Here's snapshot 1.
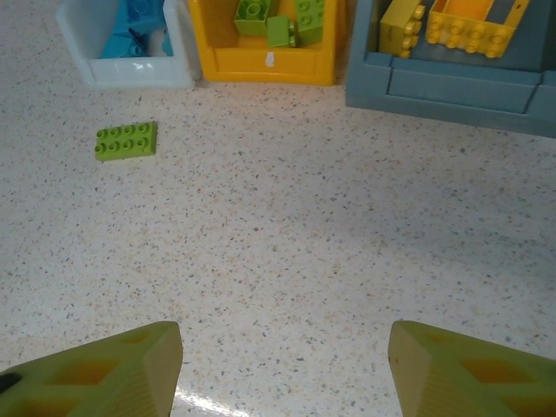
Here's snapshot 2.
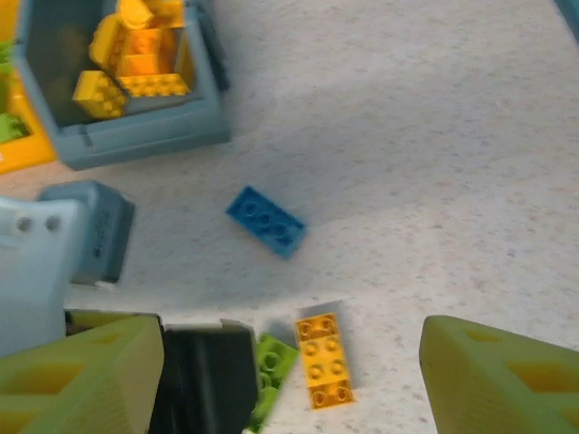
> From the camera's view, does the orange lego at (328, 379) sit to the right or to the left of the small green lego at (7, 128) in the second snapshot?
right
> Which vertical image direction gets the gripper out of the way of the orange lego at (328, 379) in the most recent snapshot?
up
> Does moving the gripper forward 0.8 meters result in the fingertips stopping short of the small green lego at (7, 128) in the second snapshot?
no
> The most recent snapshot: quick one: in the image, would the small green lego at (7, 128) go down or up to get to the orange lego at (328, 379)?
down
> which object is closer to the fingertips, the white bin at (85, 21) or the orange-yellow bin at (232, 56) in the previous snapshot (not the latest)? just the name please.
the orange-yellow bin
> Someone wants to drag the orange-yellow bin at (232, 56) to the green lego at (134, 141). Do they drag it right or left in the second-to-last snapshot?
left
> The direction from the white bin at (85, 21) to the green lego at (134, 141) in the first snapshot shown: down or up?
down
